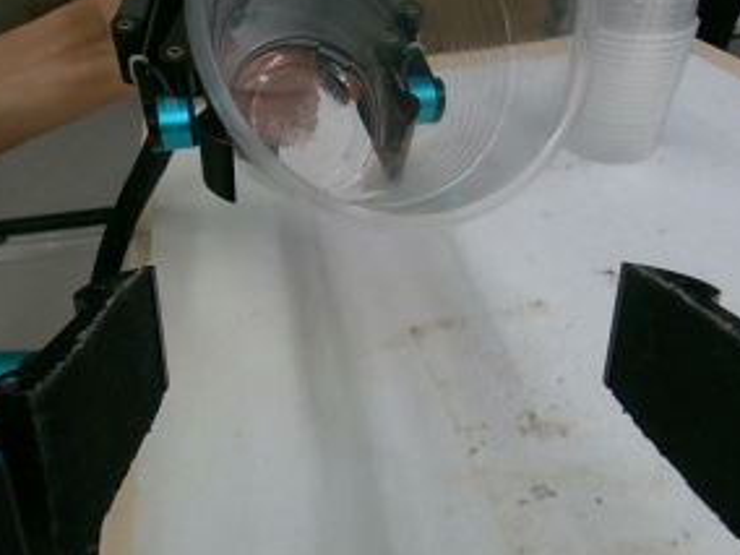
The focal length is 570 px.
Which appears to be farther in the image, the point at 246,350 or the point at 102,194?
the point at 102,194

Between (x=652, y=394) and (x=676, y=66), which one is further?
(x=676, y=66)

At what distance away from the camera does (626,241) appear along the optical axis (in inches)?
13.69

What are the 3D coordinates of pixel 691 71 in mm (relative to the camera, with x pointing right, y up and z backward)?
(286, 184, -525)

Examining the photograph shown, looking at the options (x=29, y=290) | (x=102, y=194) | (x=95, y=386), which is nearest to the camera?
(x=95, y=386)

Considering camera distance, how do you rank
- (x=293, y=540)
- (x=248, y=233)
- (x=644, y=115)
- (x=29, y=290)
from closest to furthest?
(x=293, y=540)
(x=248, y=233)
(x=644, y=115)
(x=29, y=290)

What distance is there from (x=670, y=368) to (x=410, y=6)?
16.4cm

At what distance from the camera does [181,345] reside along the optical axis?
0.293 metres

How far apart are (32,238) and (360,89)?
4.488 ft

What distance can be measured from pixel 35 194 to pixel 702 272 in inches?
60.70

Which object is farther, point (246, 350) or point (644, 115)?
point (644, 115)

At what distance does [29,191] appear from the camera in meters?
1.428

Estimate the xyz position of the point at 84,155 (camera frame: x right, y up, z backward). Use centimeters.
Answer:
(-82.6, 35.5, -157.1)

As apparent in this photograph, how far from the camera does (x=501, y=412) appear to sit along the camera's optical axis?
0.850ft

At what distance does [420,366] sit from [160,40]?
183 mm

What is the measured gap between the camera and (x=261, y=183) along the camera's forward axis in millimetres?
406

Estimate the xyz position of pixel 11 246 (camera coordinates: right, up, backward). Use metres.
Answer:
(-0.854, 0.075, -1.281)

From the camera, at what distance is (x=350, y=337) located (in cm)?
29.5

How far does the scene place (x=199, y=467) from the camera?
24.0 cm

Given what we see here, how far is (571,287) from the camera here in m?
0.319

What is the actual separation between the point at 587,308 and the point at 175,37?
23.8 centimetres

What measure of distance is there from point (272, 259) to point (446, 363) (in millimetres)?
127

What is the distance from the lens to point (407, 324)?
0.986ft
